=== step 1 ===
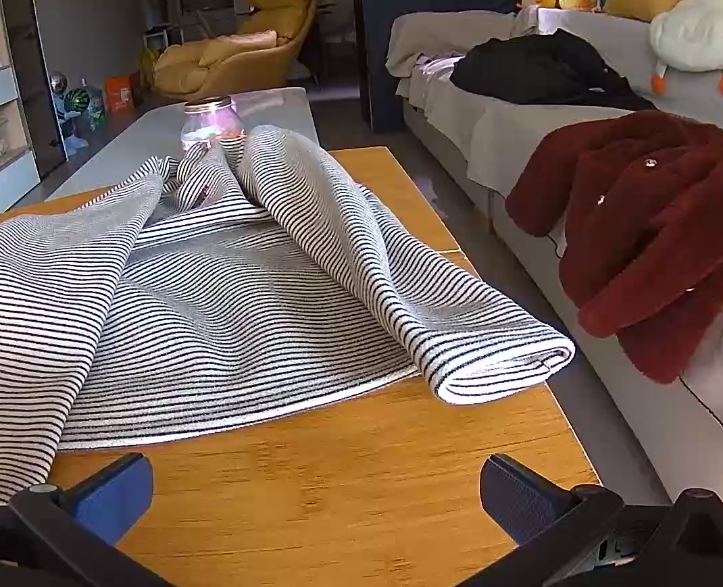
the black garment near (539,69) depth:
125.7 cm
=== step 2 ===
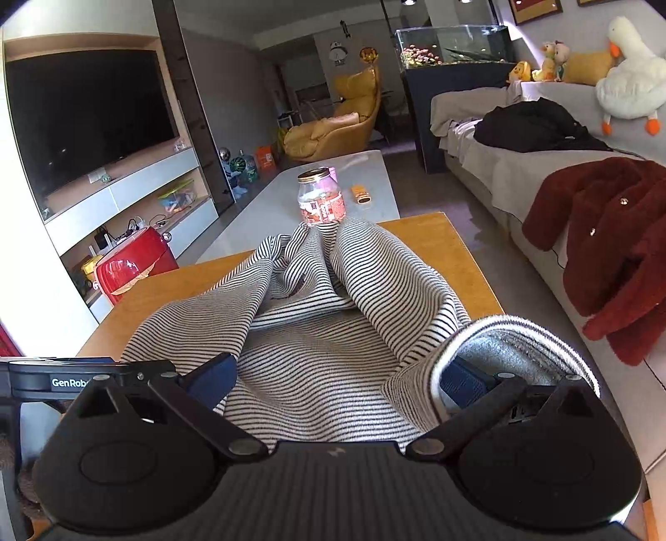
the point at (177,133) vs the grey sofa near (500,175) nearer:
the grey sofa near (500,175)
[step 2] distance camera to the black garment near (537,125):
93.0 cm
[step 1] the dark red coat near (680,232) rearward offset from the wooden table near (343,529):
32.6 cm
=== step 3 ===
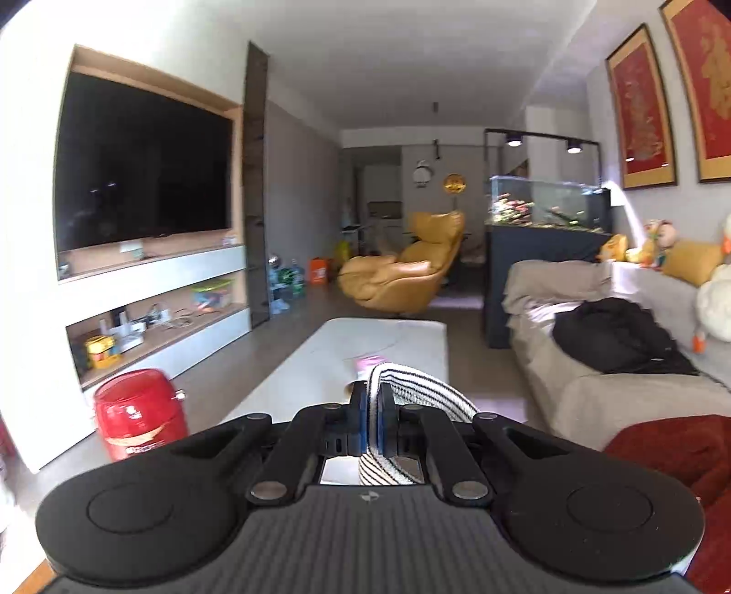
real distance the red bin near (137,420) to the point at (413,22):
306.9 cm
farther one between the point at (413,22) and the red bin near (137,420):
the point at (413,22)
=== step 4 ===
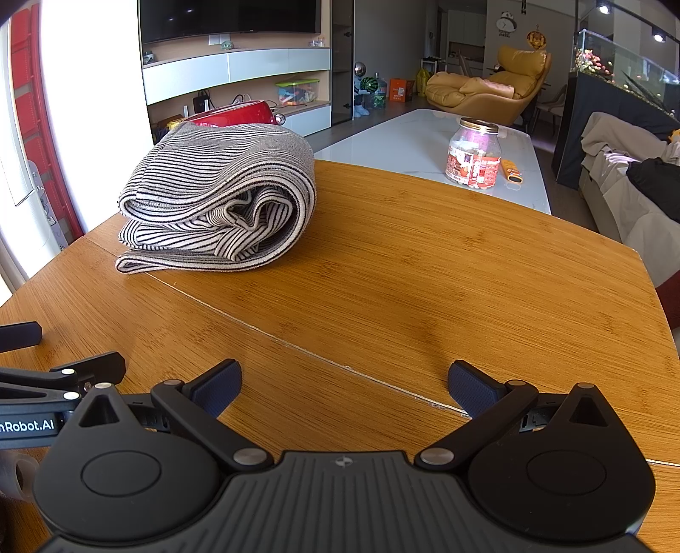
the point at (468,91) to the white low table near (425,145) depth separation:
84.8 cm
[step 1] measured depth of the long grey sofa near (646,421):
69.7 cm
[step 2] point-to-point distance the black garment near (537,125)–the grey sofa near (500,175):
28.7 cm
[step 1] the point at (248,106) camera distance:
148.8 cm
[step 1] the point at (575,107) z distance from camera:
114.5 cm
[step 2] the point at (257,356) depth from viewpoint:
25.6 cm
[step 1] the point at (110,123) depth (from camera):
374.2 cm
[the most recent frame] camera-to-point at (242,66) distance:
154.5 cm
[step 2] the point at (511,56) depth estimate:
172.0 cm
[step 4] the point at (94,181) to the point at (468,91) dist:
225.7 cm
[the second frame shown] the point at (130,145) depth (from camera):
180.8 cm
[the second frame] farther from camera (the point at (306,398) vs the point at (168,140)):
the point at (168,140)
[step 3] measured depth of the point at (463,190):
554.1 cm
